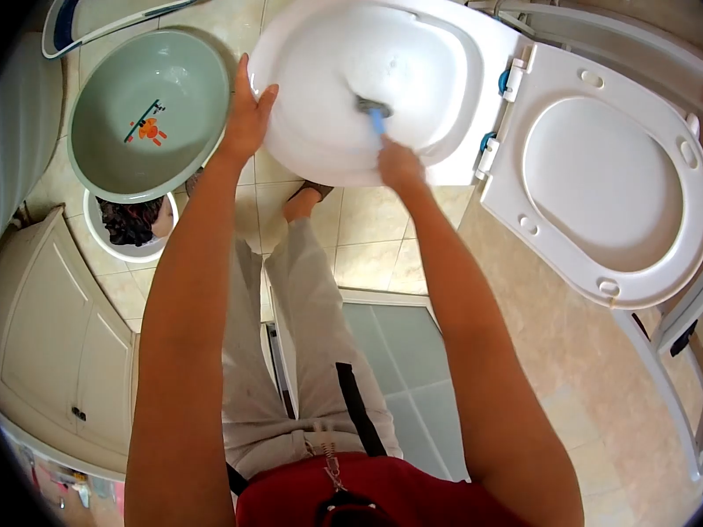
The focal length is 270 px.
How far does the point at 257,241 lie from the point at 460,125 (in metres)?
0.768

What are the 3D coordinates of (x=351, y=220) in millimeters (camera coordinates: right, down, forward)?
(-2, -163, 1027)

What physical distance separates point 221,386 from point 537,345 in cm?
109.3

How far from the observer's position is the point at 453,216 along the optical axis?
119.9 cm

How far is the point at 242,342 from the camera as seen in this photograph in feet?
1.641

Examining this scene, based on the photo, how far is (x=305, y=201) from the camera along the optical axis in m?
0.842

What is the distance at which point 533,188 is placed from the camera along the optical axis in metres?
0.399

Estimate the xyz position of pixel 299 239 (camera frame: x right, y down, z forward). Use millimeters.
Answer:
(-150, -69, 766)

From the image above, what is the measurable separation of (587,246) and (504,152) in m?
0.246

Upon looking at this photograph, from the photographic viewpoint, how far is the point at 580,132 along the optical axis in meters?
0.327

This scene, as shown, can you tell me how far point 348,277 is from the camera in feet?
4.070

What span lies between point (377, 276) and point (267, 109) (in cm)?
107.2

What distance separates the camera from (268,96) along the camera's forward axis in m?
0.305

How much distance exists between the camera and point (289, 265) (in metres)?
0.721

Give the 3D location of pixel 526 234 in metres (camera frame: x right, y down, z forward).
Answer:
(0.316, -0.049, 0.415)

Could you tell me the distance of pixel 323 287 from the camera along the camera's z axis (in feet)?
2.123
